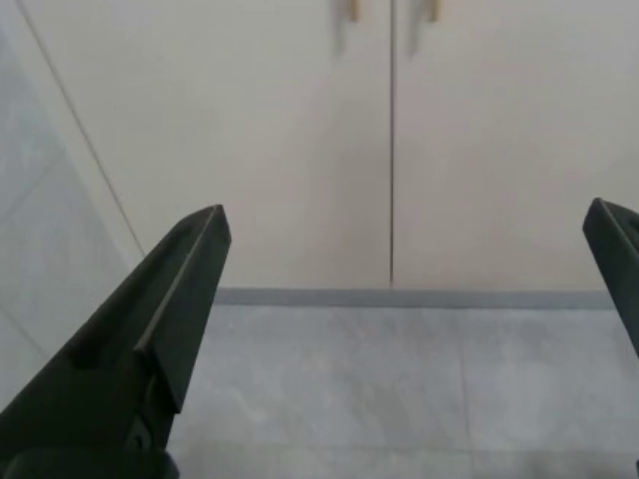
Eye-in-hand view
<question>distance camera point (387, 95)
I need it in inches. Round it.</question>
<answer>22 in</answer>
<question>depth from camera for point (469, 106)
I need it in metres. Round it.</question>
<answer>0.56 m</answer>
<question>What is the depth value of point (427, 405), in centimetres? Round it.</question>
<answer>74 cm</answer>
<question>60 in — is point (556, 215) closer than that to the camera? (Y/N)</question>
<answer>Y</answer>
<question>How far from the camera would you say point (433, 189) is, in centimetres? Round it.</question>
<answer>64 cm</answer>
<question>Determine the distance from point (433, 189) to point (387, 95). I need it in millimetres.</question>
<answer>152 mm</answer>
